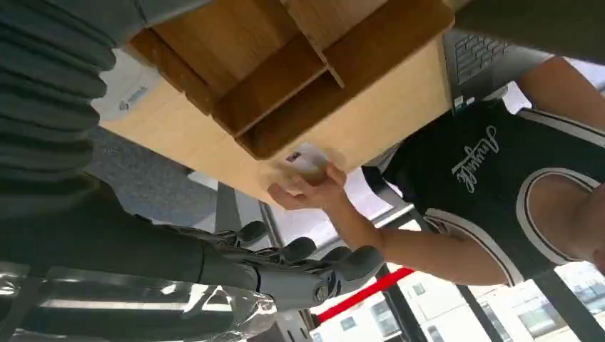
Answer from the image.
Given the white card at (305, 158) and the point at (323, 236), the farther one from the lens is the point at (323, 236).
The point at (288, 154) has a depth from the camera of 0.518 m.
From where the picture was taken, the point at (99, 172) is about 1.389 m away.
